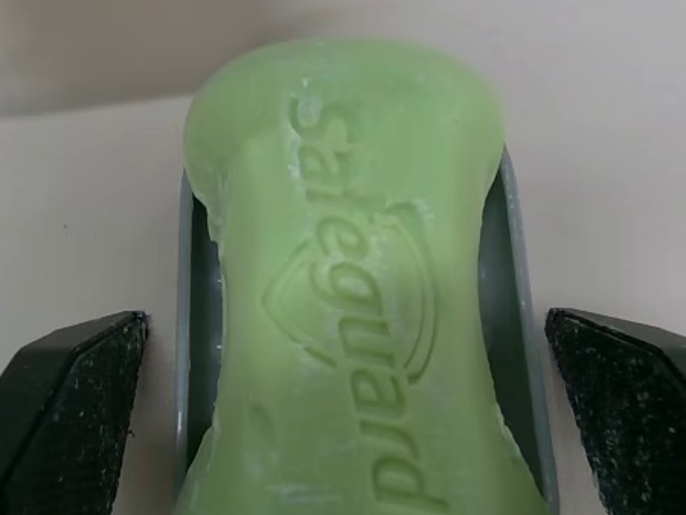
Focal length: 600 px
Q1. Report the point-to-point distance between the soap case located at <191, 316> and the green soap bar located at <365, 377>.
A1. ~3.8 cm

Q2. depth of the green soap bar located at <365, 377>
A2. ~7.1 cm

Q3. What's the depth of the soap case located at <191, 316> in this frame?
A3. ~9.6 cm

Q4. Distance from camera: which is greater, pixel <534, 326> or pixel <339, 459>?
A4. pixel <534, 326>

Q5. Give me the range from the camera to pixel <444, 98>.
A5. ~8.5 cm

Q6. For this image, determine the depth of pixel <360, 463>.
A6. ~6.8 cm

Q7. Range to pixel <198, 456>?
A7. ~7.8 cm

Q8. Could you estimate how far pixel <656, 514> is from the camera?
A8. ~7.5 cm

